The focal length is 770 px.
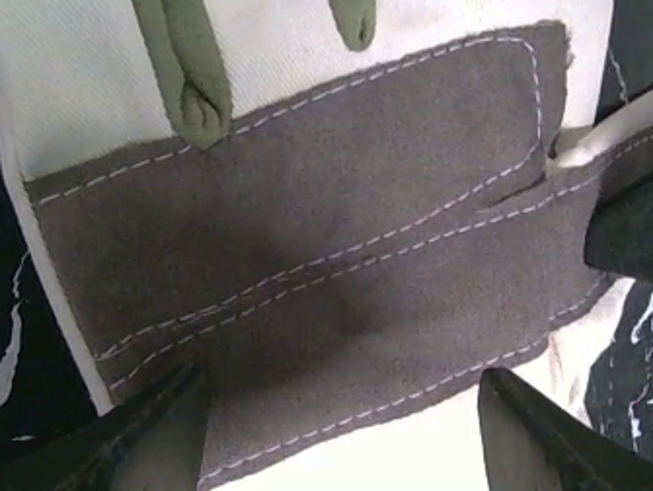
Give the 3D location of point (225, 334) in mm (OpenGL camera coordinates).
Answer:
(-20, -17, -148)

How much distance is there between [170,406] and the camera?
12.1 cm

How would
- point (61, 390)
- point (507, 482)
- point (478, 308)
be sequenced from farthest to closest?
point (478, 308) → point (61, 390) → point (507, 482)

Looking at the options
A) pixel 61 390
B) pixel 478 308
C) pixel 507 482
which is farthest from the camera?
pixel 478 308

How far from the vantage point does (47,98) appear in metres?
0.12

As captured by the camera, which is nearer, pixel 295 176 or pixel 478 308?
pixel 295 176

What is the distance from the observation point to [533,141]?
173 millimetres

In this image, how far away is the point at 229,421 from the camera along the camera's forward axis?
0.496ft

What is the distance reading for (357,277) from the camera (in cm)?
15.9

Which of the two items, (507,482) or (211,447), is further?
(211,447)

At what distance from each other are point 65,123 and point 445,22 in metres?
0.08

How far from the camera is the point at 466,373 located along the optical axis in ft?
0.57

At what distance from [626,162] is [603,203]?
1.3 cm

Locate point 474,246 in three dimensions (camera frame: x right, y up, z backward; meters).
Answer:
(0.033, 0.000, -0.169)

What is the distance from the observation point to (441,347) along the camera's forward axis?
0.17 m

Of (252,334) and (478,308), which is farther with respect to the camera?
(478,308)

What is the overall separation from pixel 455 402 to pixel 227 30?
0.10 metres

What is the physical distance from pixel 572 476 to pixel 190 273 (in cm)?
7.9

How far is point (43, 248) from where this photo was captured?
0.13 m

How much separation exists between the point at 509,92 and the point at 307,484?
0.10 metres

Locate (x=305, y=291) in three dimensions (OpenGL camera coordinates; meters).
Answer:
(-0.004, -0.009, -0.154)

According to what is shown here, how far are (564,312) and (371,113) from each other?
2.84 inches

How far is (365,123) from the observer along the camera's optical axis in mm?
152
